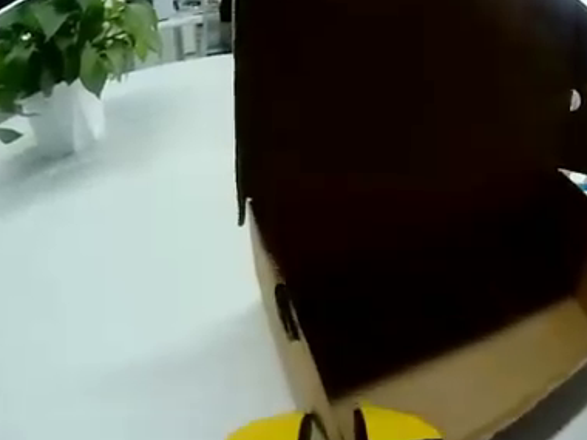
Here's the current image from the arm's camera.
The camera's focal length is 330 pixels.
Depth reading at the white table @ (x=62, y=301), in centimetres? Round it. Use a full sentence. As far as I can tell, the white table @ (x=62, y=301) is 24 cm from the camera.
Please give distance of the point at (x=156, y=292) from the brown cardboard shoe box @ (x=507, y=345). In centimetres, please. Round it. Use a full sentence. The straight-line distance between the point at (x=156, y=292) and the brown cardboard shoe box @ (x=507, y=345) is 28 cm.
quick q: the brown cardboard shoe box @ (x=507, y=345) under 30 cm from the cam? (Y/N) Y
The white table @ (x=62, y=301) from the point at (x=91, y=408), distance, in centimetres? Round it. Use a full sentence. The real-world distance between the white table @ (x=62, y=301) and the point at (x=91, y=408) is approximately 11 cm.
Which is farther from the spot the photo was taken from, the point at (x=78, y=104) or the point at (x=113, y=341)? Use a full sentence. Of the pair the point at (x=78, y=104) and the point at (x=113, y=341), the one farther out is the point at (x=78, y=104).
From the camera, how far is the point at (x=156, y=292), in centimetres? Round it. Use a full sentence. The depth of the point at (x=156, y=292) is 25 cm.
